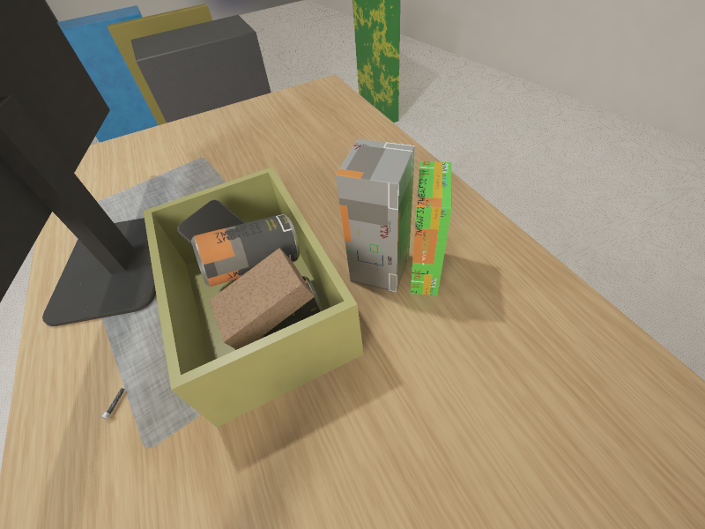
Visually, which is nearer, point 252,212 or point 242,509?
point 242,509

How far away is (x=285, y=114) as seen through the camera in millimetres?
936

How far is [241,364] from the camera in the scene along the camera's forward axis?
371 mm

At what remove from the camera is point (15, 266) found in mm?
427

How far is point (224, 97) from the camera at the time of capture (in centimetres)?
167.8

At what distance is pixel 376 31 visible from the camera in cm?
205.5

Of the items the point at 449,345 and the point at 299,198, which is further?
the point at 299,198

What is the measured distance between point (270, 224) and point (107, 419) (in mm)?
316

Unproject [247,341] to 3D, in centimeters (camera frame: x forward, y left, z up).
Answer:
(41.5, 12.1, -8.8)

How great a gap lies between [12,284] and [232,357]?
6.424ft

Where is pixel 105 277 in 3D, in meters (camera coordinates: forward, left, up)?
(0.601, 0.410, -0.021)

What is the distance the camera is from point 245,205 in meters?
0.589

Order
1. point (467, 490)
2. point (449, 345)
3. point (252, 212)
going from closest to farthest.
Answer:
point (467, 490)
point (449, 345)
point (252, 212)

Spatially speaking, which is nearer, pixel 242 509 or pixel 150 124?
pixel 242 509

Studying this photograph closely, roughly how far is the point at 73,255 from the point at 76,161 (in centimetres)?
17.2

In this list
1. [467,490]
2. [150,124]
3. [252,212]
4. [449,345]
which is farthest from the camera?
[150,124]

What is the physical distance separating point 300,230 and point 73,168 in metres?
0.383

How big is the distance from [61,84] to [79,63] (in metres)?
0.087

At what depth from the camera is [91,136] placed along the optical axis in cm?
62.1

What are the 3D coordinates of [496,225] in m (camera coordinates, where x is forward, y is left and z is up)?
(0.619, -0.246, 0.067)

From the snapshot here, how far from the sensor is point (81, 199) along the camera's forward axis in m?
0.526

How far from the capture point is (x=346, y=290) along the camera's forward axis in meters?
0.406

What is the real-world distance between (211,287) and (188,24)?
1809mm
